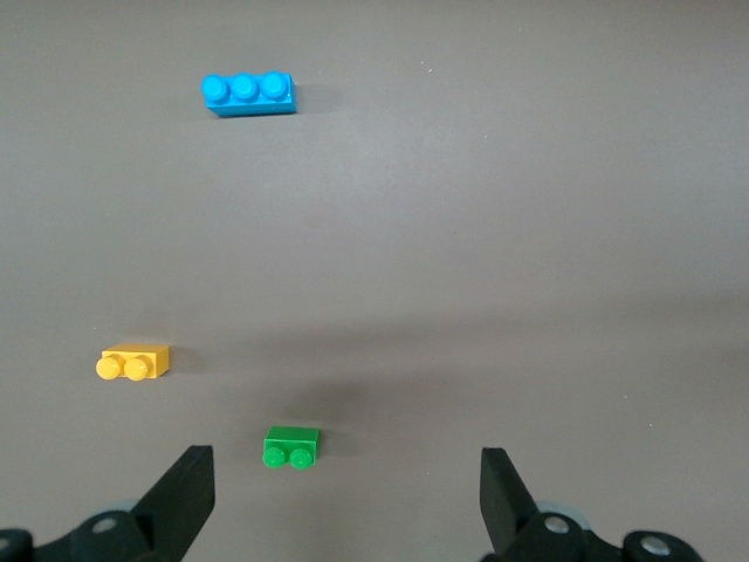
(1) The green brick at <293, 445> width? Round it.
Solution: 6 cm
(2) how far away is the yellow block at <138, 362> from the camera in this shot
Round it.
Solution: 52 cm
